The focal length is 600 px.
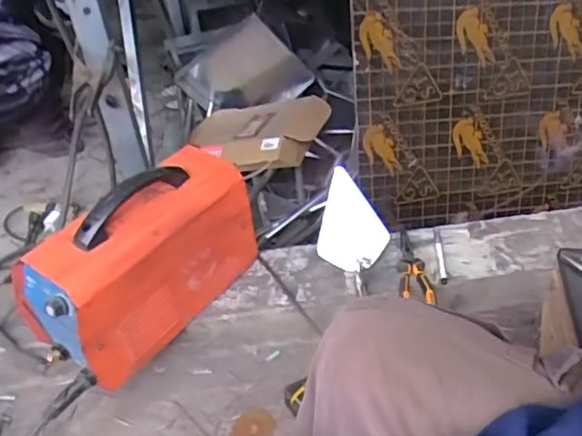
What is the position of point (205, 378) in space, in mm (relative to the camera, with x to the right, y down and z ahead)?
(-138, 266, 1022)

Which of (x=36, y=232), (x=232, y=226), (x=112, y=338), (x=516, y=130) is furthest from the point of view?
(x=36, y=232)

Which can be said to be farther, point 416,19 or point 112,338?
point 416,19

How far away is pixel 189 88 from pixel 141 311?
37.82 inches

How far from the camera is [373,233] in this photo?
1033 mm

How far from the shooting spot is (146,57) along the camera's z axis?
8.598 feet

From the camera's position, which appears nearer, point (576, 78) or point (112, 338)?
point (112, 338)

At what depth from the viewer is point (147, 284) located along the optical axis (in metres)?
0.859

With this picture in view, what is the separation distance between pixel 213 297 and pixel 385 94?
0.461 m

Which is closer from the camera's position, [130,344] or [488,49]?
[130,344]

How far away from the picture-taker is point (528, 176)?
3.771 feet

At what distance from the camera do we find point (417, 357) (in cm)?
42.4

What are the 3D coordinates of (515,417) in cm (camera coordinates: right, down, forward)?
(14.3, 12.8, 37.2)

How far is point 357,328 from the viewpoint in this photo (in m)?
0.449

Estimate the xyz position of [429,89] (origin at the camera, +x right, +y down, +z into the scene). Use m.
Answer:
(0.249, -0.233, 1.054)

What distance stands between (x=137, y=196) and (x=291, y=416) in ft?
1.330

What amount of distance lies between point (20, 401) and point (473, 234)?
32.04 inches

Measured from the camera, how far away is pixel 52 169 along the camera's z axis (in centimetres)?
200.4

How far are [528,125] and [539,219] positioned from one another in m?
0.181

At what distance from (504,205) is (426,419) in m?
0.853

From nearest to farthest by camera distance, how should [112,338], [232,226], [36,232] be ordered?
[112,338] < [232,226] < [36,232]

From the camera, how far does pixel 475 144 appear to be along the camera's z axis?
43.90 inches

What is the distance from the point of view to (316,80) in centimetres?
170.7
